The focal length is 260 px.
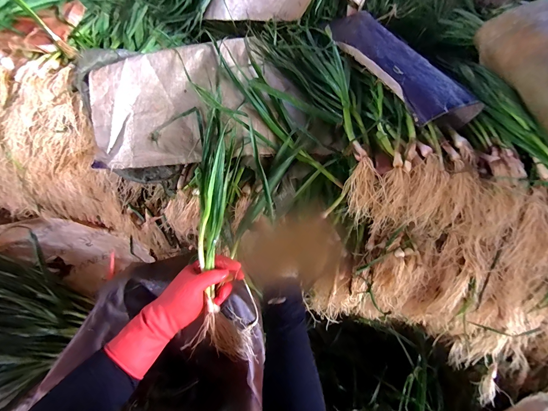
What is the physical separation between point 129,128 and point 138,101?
0.209 feet

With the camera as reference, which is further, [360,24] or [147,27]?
[147,27]

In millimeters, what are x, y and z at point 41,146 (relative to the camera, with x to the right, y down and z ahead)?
(-477, -121, 539)

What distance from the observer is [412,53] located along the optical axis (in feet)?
1.787

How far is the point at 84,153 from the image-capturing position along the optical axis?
1.886ft

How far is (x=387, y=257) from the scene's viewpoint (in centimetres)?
46.7

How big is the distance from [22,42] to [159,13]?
377 mm

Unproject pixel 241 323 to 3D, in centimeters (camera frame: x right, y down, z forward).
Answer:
(-6.2, 22.4, 49.9)

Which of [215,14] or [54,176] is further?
[215,14]

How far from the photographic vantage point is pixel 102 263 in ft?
2.631

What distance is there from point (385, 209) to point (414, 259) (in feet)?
0.323

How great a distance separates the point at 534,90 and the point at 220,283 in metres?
0.577

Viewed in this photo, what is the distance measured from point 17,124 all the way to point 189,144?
1.101 ft

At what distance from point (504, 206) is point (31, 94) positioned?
869 millimetres

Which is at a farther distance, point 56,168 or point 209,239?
point 56,168

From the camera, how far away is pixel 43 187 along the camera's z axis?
2.012 feet

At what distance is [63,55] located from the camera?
0.564 m

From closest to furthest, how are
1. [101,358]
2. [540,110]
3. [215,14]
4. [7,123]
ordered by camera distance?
[101,358]
[540,110]
[7,123]
[215,14]

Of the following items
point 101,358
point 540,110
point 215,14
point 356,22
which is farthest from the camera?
point 215,14

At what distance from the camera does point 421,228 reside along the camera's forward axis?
1.539ft

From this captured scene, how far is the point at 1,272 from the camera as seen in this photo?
29.57 inches

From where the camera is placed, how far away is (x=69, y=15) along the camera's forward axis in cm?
61.6

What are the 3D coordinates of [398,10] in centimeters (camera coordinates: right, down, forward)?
(35.6, -56.1, 75.7)
